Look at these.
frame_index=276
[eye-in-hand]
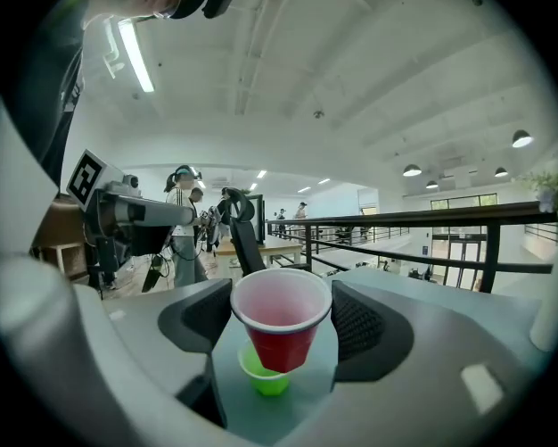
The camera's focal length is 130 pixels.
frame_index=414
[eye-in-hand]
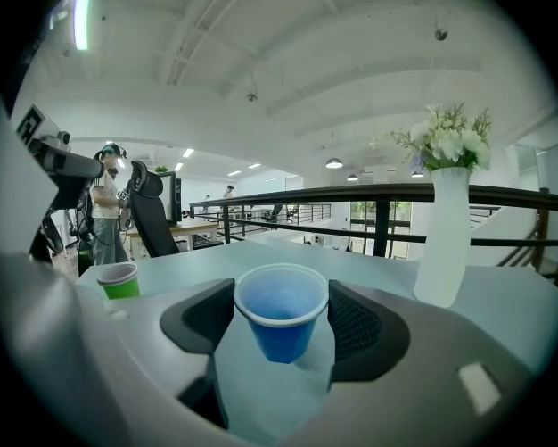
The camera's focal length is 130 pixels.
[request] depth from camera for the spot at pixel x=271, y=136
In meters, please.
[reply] 3.63
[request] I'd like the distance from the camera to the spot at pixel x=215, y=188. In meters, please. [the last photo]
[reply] 5.47
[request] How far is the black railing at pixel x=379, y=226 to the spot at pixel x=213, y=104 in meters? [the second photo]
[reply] 3.67
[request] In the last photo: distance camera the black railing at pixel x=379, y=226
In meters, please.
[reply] 0.55
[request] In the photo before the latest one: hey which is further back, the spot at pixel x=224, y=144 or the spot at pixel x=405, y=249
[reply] spot at pixel x=405, y=249
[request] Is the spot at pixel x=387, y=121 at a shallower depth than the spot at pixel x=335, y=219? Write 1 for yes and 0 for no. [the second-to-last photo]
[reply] 0
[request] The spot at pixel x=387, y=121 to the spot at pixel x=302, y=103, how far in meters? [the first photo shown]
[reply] 2.42
